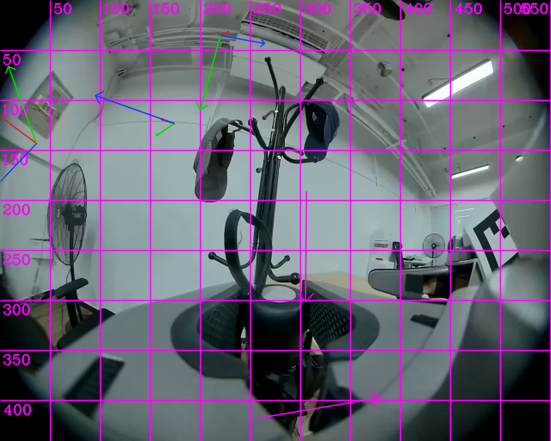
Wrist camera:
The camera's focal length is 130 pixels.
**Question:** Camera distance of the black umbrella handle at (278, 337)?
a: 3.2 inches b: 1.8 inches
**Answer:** a: 3.2 inches

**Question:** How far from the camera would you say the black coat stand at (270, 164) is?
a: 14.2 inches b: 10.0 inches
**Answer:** a: 14.2 inches

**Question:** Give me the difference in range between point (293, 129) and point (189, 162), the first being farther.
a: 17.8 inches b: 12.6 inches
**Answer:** a: 17.8 inches

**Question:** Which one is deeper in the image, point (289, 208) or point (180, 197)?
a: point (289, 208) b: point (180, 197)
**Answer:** a: point (289, 208)

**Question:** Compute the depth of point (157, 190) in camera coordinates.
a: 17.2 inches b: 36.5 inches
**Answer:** b: 36.5 inches

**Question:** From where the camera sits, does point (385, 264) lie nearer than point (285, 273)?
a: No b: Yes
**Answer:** a: No

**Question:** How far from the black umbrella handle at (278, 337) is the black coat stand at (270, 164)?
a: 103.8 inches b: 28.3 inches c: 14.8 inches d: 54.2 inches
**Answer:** c: 14.8 inches

